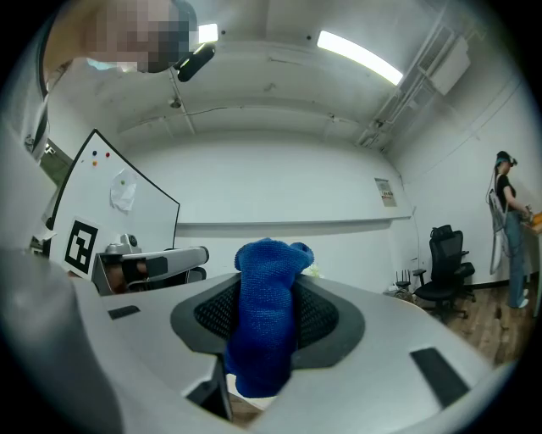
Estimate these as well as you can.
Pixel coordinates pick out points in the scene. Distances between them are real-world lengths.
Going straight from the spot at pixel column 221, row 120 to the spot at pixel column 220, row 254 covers 81.6 inches.
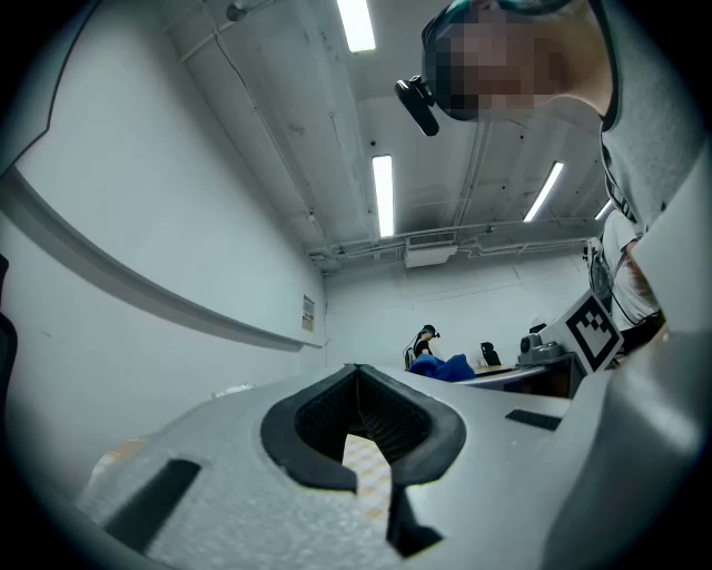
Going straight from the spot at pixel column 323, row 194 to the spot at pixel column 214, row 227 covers 61.6 inches.
